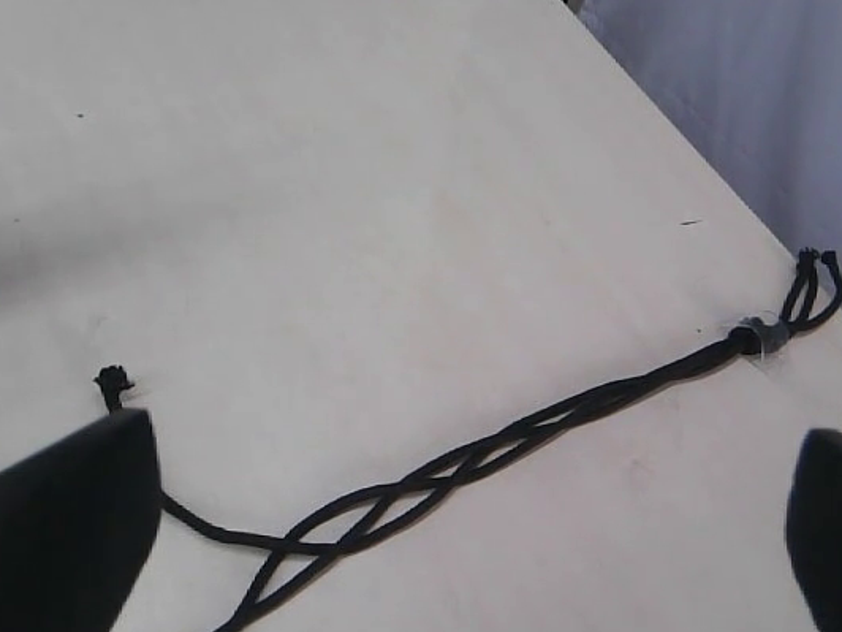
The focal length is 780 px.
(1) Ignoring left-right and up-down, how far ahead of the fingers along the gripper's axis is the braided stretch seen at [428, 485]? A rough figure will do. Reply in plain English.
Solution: To be level with the braided stretch seen at [428, 485], the gripper must still advance 12 inches.
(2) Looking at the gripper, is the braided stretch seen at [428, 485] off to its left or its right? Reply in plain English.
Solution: To center on the braided stretch seen at [428, 485], the arm must translate left.
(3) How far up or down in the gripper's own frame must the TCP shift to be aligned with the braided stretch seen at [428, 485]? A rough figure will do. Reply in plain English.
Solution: For the arm to point straight at the braided stretch seen at [428, 485], its up/down shift in gripper coordinates is 8 inches down.
